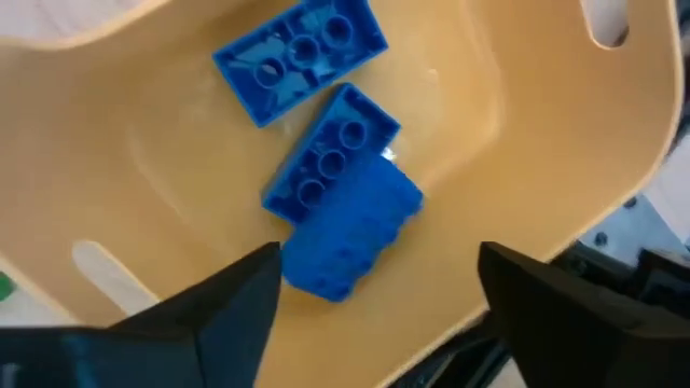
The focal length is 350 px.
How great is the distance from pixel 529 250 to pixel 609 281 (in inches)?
1.93

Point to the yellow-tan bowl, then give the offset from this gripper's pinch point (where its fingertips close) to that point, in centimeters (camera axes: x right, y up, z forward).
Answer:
[507, 128], offset (7.6, 5.5, 8.0)

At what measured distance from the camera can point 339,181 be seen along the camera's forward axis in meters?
0.16

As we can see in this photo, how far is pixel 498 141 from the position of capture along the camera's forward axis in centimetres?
19.1

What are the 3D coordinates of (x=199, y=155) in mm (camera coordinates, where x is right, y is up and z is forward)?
(-69, 19, 165)

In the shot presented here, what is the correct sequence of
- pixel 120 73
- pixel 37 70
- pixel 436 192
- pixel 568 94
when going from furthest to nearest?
pixel 436 192, pixel 568 94, pixel 120 73, pixel 37 70

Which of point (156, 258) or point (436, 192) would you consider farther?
point (436, 192)

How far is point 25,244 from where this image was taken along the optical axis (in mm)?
91

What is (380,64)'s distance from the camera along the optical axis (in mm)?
172

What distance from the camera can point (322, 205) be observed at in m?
0.16

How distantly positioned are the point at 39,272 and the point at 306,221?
9.3cm

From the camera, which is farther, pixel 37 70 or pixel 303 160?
pixel 303 160

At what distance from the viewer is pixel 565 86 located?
0.505 ft

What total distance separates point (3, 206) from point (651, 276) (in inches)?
8.53

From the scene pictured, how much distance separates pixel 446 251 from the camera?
0.17 meters

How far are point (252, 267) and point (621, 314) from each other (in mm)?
76

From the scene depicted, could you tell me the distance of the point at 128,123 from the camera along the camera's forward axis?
0.15 metres

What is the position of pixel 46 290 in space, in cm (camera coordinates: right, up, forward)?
(-7.7, -2.4, 8.9)
